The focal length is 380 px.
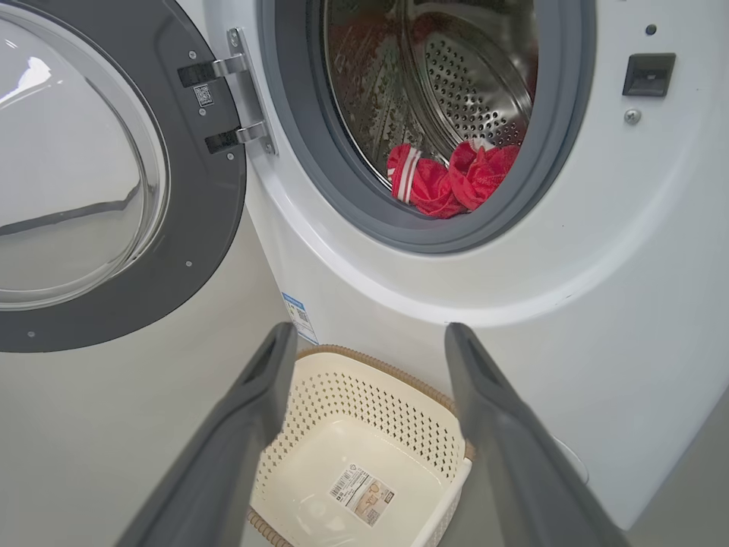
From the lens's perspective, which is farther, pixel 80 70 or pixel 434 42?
pixel 434 42

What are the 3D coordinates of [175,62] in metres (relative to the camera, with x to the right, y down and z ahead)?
(-0.197, -0.220, 0.381)

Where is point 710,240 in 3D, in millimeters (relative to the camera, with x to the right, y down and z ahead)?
(189, -18, 201)

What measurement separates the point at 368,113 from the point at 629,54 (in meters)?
0.391

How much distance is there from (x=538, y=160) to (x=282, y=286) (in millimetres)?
473

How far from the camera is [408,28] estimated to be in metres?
0.577

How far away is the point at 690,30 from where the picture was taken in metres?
0.174

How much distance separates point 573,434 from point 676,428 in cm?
9.5

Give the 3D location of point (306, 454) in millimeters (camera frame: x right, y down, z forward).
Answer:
(-83, 263, 537)

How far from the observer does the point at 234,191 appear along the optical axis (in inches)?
18.57

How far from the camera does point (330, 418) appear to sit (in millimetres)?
573

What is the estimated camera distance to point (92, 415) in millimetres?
633

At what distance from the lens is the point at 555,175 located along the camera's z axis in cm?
26.2

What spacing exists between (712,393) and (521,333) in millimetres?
131

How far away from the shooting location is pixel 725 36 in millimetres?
160

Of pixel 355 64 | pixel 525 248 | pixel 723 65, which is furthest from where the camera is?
pixel 355 64

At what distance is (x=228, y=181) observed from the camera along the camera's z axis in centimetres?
46.1

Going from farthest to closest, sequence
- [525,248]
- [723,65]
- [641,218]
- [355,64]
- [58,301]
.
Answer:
[355,64] > [58,301] > [525,248] > [641,218] > [723,65]

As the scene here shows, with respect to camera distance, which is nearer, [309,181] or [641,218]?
[641,218]

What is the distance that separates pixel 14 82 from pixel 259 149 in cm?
24.7

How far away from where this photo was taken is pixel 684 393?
0.255m

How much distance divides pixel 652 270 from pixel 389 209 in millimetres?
265

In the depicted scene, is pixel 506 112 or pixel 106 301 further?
pixel 506 112
